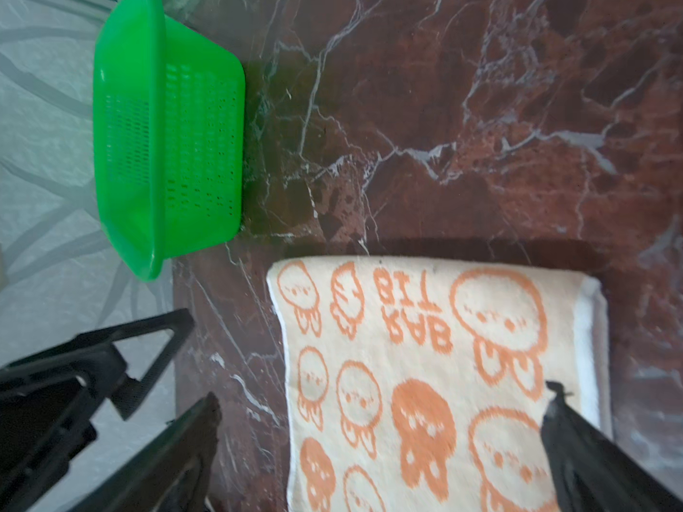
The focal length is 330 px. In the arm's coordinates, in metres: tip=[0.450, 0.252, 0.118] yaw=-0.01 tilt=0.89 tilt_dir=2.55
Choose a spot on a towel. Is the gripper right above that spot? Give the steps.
Towel: pixel (427, 347)
Going straight down, the gripper lands at: (505, 334)
Error right in the image ≈ -0.054 m
Error up in the image ≈ -0.023 m
Image right, in the arm's axes = (cos(yaw), sin(yaw)) = (cos(-0.01), sin(-0.01)) = (1.000, -0.010)
Image up, in the arm's axes = (-sin(yaw), cos(yaw)) = (0.010, 1.000)
Move = error right · image right + error up · image up = -0.054 · (1.000, -0.010) + (-0.023) · (0.010, 1.000) = (-0.054, -0.022) m
Goal = tip + move = (0.450, 0.252) + (-0.054, -0.022) = (0.396, 0.230) m
Length of the move = √((-0.054)² + (-0.022)²) = 0.058 m
Lined up (within 0.02 m)? 0.058 ≥ 0.02, so no
